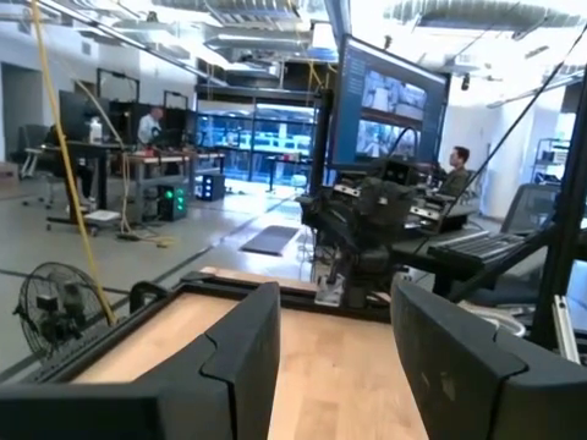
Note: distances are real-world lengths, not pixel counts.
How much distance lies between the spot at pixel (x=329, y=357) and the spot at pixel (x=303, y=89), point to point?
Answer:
around 531.7cm
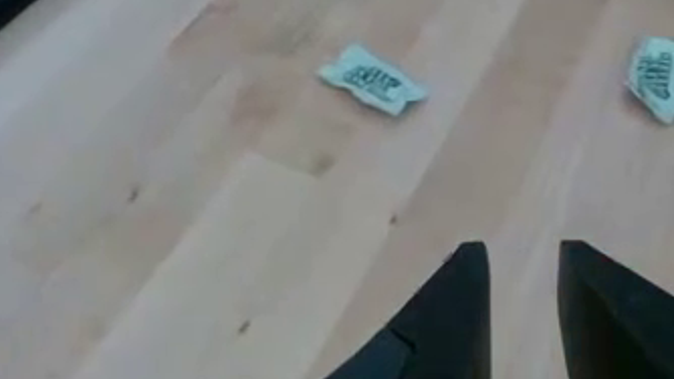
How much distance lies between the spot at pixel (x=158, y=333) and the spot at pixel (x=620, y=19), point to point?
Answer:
around 30.2cm
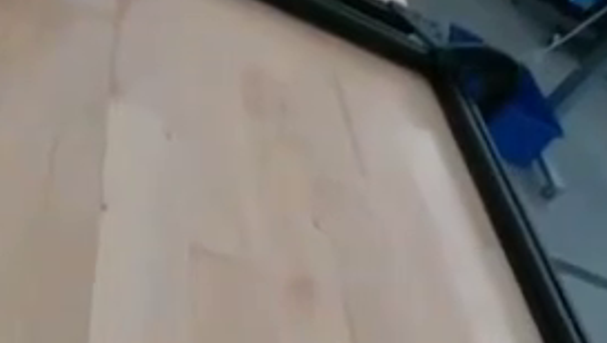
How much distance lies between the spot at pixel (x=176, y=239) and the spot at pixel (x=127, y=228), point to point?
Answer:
around 2.6cm
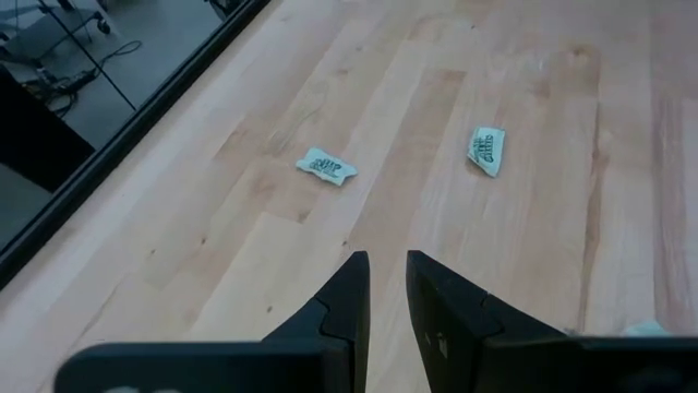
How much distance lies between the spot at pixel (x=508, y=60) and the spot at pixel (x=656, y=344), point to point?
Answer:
around 45.1cm
